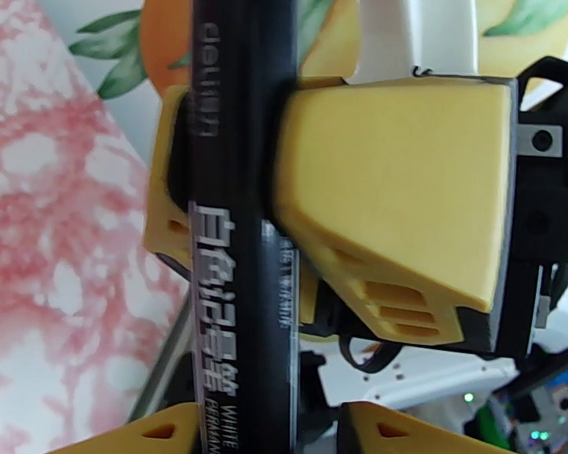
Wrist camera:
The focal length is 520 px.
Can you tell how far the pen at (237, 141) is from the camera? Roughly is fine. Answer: 0.06 m
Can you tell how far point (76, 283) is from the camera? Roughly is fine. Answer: 0.42 m
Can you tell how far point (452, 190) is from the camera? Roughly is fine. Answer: 0.07 m
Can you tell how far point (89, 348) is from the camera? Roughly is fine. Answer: 0.40 m
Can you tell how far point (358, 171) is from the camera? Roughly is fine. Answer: 0.06 m
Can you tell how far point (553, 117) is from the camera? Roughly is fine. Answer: 0.13 m
